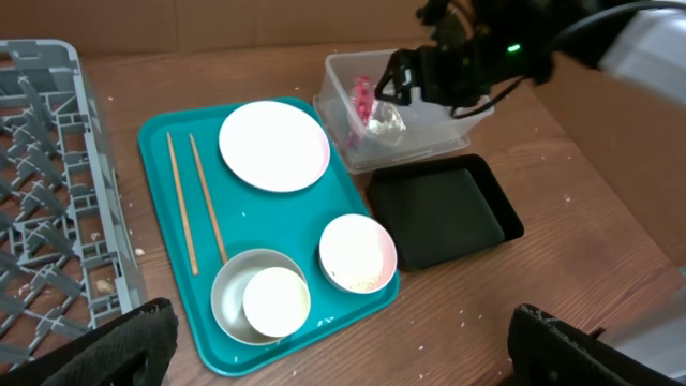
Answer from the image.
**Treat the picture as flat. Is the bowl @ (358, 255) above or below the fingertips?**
above

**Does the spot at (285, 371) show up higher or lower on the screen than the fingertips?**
lower

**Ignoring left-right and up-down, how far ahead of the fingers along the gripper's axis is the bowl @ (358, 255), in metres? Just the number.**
0.370

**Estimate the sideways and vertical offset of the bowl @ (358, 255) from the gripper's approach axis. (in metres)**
right: 0.021, down: 0.250

